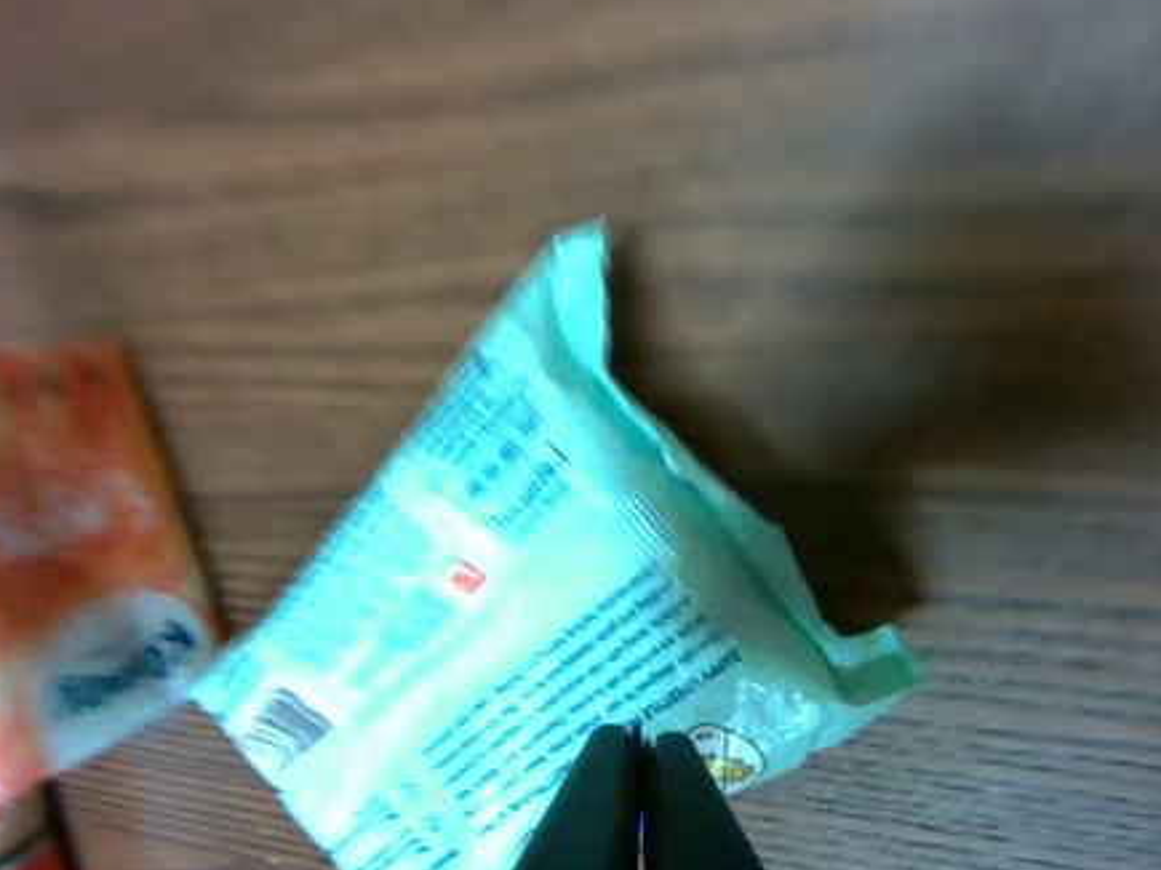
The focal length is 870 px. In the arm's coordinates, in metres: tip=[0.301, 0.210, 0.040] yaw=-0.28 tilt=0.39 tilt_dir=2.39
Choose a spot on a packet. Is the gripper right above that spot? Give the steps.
Packet: pixel (545, 591)
Spot straight below the gripper: (703, 681)
Gap right in the image ≈ -0.024 m
Gap up in the image ≈ 0.009 m
Image right, in the arm's axes = (cos(yaw), sin(yaw)) = (cos(-0.28), sin(-0.28)) = (0.961, -0.276)
Image up, in the arm's axes = (-sin(yaw), cos(yaw)) = (0.276, 0.961)
Move = gap right × image right + gap up × image up = -0.024 × (0.961, -0.276) + 0.009 × (0.276, 0.961) = (-0.021, 0.015) m
Goal = tip + move = (0.301, 0.210) + (-0.021, 0.015) = (0.280, 0.225) m
Distance to move = √((-0.021)² + 0.015²) = 0.026 m
Lined up (within 0.02 m)? 0.026 ≥ 0.02, so no
